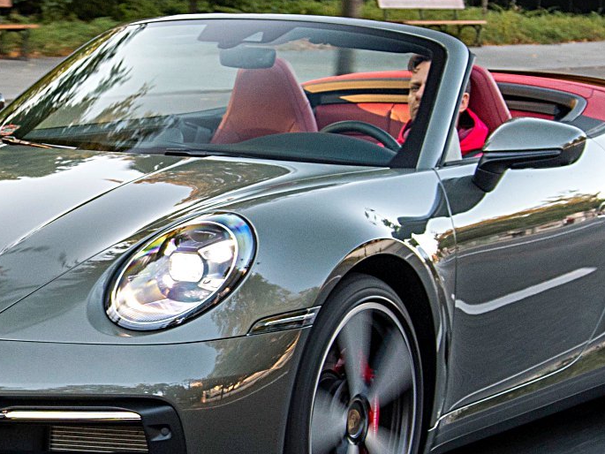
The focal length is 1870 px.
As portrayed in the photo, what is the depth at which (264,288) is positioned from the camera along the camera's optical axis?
14.0 feet

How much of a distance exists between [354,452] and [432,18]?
103 ft

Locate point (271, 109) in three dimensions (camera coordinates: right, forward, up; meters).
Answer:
(-0.09, 5.31, 0.33)

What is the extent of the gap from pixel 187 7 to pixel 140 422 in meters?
28.7

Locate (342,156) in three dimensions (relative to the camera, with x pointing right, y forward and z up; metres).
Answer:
(0.11, 5.09, 0.19)

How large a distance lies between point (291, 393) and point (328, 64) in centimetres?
156

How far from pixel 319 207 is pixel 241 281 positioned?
0.42 meters

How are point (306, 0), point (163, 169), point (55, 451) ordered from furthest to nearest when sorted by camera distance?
1. point (306, 0)
2. point (163, 169)
3. point (55, 451)

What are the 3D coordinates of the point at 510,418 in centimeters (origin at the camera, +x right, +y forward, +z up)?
(59, 534, -54)

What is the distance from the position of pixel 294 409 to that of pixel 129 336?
450mm

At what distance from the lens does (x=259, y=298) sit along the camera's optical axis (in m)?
4.24

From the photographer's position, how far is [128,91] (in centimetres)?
555

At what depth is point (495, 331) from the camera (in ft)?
16.9

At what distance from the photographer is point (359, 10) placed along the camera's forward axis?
18.4m

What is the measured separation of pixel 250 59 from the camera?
5.43 metres

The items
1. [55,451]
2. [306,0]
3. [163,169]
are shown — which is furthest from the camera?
[306,0]

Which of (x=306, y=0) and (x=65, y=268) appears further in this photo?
(x=306, y=0)

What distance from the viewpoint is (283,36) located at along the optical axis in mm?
5544

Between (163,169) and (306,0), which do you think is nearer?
(163,169)

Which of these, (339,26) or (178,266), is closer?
(178,266)

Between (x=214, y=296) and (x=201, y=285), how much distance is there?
0.05 meters

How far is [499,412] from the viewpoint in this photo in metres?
5.26

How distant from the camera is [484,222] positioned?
5119mm
